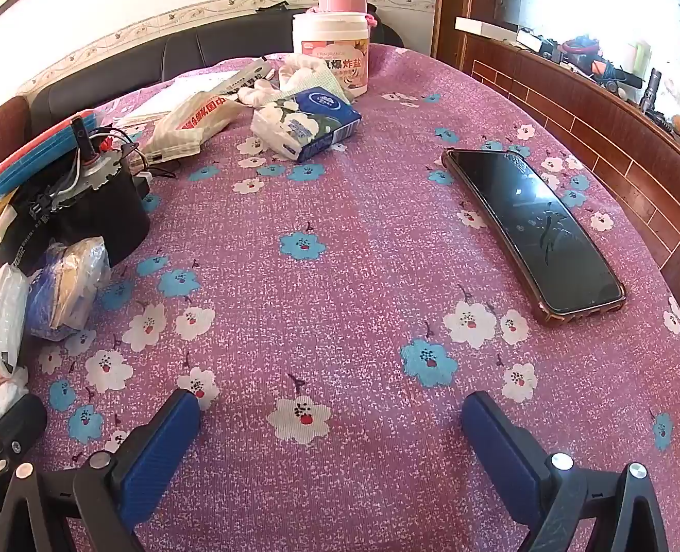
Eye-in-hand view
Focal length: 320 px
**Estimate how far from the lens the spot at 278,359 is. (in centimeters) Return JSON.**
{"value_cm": 12.0}

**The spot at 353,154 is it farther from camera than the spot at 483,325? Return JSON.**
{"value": true}

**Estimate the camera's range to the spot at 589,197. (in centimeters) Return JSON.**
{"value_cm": 18.7}

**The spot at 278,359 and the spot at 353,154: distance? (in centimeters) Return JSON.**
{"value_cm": 17.1}

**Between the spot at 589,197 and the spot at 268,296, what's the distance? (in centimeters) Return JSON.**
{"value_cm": 24.5}

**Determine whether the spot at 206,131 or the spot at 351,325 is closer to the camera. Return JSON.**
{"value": "spot at 351,325"}

